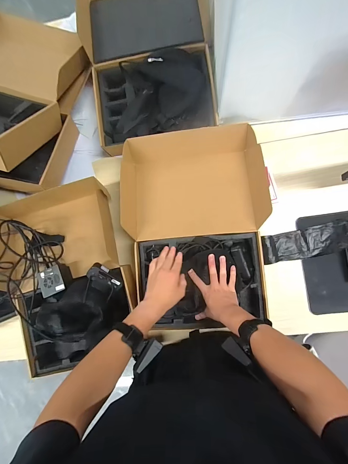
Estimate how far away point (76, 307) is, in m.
0.617
